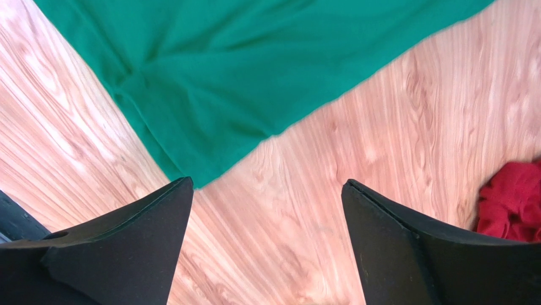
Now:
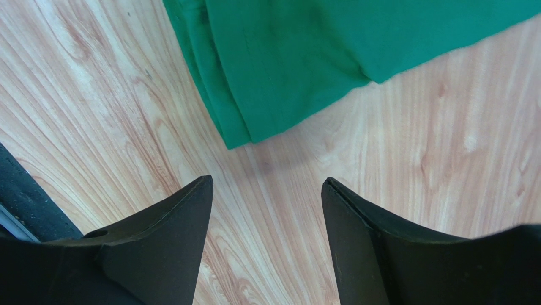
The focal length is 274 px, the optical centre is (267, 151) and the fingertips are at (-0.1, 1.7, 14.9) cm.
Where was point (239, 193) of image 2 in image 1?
[201, 221]
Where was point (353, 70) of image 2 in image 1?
[256, 132]
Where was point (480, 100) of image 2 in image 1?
[367, 126]
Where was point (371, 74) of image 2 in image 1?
[268, 132]
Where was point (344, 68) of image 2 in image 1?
[250, 131]
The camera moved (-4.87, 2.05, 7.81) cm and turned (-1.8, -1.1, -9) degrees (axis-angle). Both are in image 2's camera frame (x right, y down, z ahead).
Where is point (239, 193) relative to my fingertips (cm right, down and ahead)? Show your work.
Same point in image 1: (201, 221)
Lens distortion: small
Corrected for the turn = (201, 221) rotated by (1.8, 1.1, 9) degrees = (198, 201)
Parallax in x = 198 - 239 = -41 px
Pixels from centre = 198 - 267 = -69 px
Depth = (focal length * move right - pixels from centre * move ahead) / parallax = (274 * (-4.87) - (-69) * 7.81) / (-41) = (-1334.38 - (-538.89)) / (-41) = -795.49 / (-41) = 19.4 cm
Right of the camera = (x - centre x) * depth / focal length = (239 - 267) * 19.4 / 274 = -2.0 cm
Down from the camera = (y - centre y) * depth / focal length = (193 - 151) * 19.4 / 274 = 3.0 cm
Offset = (right, down, depth) - fingertips = (-2.0, 3.0, 19.4) - (-0.1, 1.7, 14.9) = (-1.9, 1.3, 4.5) cm
Would the fingertips close on that exact spot? no
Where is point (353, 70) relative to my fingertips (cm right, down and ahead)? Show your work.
Same point in image 1: (256, 132)
Lens distortion: small
Corrected for the turn = (256, 132) rotated by (1.8, 1.1, 9) degrees = (265, 122)
Parallax in x = 265 - 353 = -88 px
Pixels from centre = 265 - 267 = -2 px
Depth = (focal length * move right - pixels from centre * move ahead) / parallax = (274 * (-4.87) - (-2) * 7.81) / (-88) = (-1334.38 - (-15.62)) / (-88) = -1318.76 / (-88) = 15.0 cm
Right of the camera = (x - centre x) * depth / focal length = (353 - 267) * 15.0 / 274 = 4.7 cm
Down from the camera = (y - centre y) * depth / focal length = (70 - 151) * 15.0 / 274 = -4.4 cm
Offset = (right, down, depth) - fingertips = (4.7, -4.4, 15.0) - (-0.1, 1.7, 14.9) = (4.8, -6.1, 0.1) cm
Would the fingertips close on that exact spot? no
